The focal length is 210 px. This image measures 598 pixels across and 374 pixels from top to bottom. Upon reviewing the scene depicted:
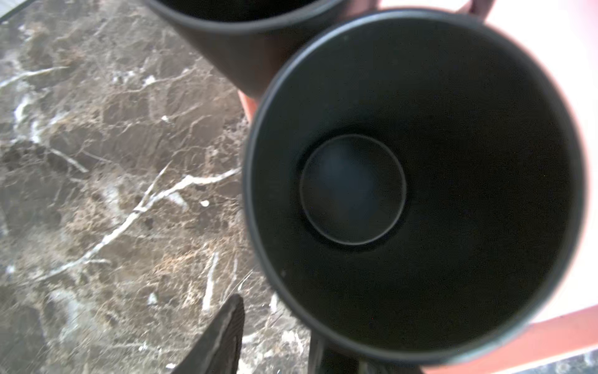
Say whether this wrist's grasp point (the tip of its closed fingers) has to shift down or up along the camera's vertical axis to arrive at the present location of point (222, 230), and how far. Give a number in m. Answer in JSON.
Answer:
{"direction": "up", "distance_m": 0.020}

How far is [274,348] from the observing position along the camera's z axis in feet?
0.498

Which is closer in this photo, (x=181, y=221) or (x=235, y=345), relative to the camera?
(x=235, y=345)

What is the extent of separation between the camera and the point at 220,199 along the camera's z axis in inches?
6.30

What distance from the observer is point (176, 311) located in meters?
0.163

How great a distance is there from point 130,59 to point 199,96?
7.0 centimetres

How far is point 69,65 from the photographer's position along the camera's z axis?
0.181 m

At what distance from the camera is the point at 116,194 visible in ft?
0.564

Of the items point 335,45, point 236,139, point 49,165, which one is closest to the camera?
point 335,45

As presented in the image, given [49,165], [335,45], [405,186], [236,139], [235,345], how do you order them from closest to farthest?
[335,45] < [235,345] < [405,186] < [236,139] < [49,165]

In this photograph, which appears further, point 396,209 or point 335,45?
point 396,209

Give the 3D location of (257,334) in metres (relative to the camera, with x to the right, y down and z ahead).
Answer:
(-0.029, 0.101, 0.154)

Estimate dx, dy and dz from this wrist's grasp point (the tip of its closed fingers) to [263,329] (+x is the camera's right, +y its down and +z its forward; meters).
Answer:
(-0.023, 0.047, 0.059)

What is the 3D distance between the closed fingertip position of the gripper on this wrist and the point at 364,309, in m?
0.035

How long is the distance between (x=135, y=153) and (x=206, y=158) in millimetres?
62

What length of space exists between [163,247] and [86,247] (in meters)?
0.071

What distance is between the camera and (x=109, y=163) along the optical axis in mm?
174

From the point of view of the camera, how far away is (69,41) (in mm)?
182

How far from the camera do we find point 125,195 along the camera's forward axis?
17.1cm

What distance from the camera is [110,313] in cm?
17.0

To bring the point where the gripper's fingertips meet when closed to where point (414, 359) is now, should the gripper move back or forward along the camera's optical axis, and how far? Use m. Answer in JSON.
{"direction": "back", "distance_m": 0.045}

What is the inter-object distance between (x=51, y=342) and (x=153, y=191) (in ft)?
0.499

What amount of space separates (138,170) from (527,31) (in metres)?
0.289

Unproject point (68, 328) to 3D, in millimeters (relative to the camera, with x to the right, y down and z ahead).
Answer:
(-192, 112, 175)

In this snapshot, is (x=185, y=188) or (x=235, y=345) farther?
(x=185, y=188)

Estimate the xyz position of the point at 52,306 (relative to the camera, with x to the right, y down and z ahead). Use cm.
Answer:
(-20.8, 9.5, 17.7)

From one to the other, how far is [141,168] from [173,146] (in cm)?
3.2
